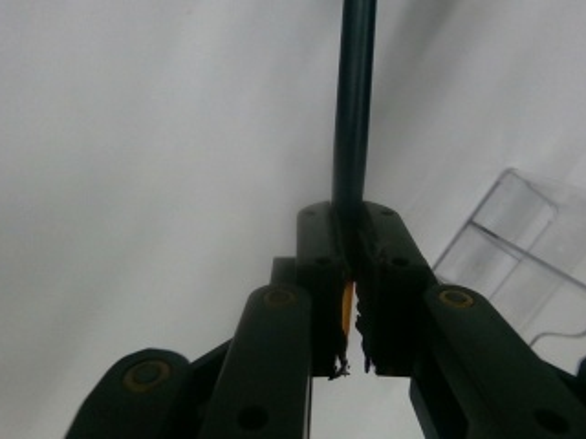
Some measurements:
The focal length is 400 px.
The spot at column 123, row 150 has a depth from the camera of 20cm.
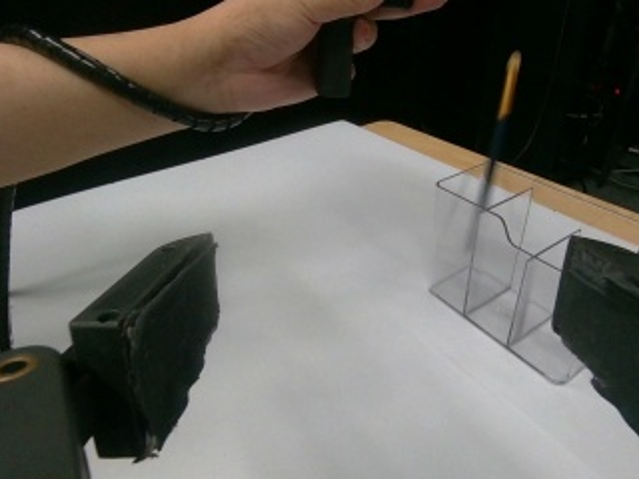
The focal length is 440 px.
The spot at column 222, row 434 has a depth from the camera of 27cm.
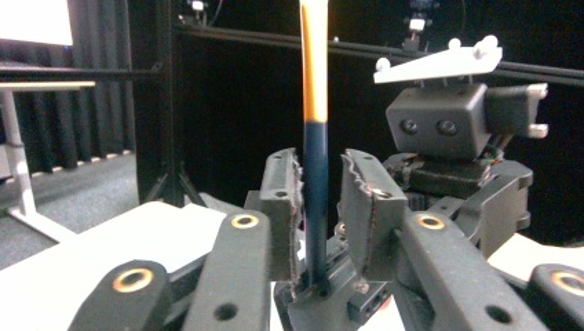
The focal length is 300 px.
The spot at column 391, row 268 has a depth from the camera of 8cm.
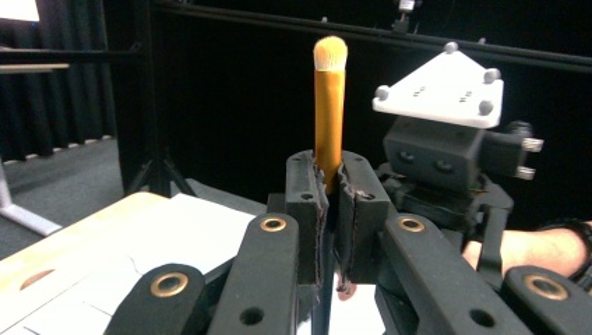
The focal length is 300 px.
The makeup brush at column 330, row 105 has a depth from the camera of 9cm.
